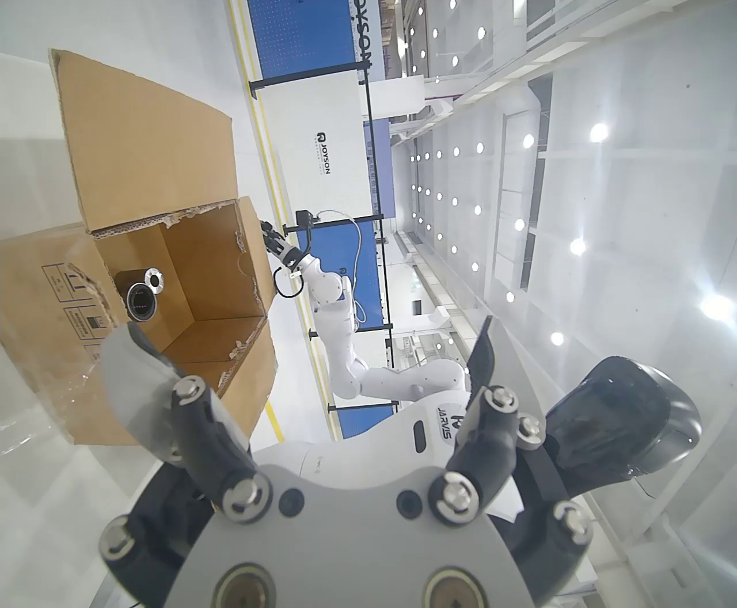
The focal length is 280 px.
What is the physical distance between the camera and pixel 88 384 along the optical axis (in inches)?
10.29

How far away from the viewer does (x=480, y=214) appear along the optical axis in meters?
7.290

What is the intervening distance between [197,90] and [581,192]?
5964mm

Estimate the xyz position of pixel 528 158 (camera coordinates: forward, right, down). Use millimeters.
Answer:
(5647, 3738, -3202)

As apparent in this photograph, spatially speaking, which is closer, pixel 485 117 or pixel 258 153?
pixel 258 153

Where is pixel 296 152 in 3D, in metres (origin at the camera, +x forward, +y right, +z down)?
(2.663, -0.543, -1.528)

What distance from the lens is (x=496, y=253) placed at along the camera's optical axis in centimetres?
707.5

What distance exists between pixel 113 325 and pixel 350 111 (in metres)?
2.898

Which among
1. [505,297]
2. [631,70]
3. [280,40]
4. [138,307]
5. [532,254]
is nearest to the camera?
[138,307]

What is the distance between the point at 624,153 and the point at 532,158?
186.9 cm

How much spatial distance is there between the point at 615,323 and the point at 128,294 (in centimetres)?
637.2

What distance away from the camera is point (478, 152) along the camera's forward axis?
695.7cm

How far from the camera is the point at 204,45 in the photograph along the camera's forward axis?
1.700 m

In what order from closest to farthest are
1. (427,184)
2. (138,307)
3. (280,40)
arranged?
1. (138,307)
2. (280,40)
3. (427,184)

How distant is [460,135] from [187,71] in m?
7.855

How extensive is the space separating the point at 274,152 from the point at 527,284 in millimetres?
6237

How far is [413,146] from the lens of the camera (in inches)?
331.93

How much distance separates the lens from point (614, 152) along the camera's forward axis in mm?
4040

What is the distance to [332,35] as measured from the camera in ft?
7.266

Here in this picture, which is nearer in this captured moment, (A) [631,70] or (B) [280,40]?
(B) [280,40]

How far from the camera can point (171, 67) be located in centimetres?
137.7

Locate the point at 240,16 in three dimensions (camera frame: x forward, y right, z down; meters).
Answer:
(2.149, -0.952, -2.483)

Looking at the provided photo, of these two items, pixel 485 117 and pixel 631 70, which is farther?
pixel 485 117
